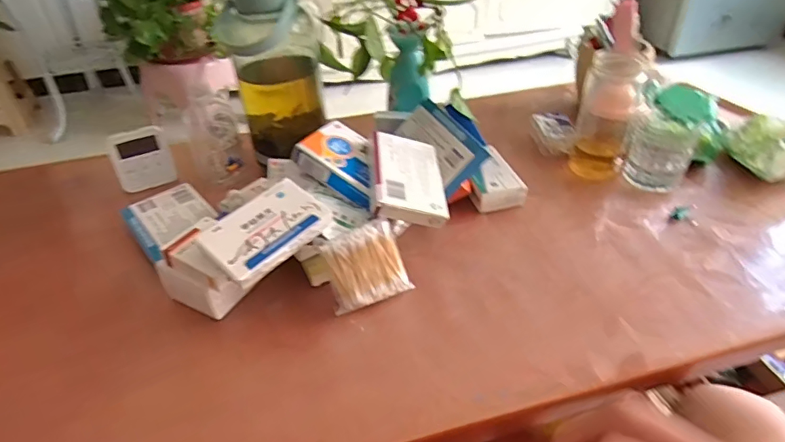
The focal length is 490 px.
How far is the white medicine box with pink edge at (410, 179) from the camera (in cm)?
55.6
